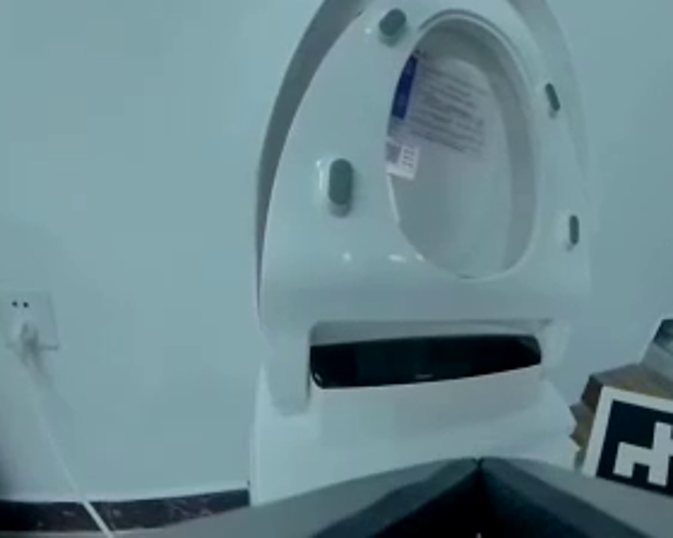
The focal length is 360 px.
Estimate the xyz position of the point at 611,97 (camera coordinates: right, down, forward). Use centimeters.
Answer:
(53.3, -37.5, 55.7)

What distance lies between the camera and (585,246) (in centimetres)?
38.5

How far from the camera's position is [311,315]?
1.045 feet

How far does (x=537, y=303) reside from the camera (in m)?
0.380

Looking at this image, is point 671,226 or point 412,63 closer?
point 412,63

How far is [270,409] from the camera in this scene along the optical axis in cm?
36.3

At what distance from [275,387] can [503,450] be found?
0.268m

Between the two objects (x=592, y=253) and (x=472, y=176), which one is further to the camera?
(x=592, y=253)

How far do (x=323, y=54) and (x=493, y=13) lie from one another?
0.244 m

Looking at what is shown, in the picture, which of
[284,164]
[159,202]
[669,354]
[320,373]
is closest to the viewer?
[284,164]

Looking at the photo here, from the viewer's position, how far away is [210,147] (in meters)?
0.454

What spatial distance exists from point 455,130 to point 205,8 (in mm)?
333

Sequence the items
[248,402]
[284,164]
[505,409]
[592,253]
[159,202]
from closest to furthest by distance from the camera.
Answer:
1. [284,164]
2. [505,409]
3. [159,202]
4. [248,402]
5. [592,253]

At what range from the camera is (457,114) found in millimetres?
415

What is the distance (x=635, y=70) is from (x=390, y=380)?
2.669 feet

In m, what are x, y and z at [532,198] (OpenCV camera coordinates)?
(0.235, -0.092, 0.396)

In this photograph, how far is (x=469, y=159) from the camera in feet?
1.394

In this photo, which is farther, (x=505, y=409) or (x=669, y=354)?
(x=669, y=354)

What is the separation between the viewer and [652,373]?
907mm

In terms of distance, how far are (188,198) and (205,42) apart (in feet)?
0.605

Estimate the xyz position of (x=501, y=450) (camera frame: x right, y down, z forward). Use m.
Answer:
(0.179, 0.216, 0.360)

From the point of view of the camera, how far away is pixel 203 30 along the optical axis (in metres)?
0.400

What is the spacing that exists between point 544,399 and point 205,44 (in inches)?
24.60
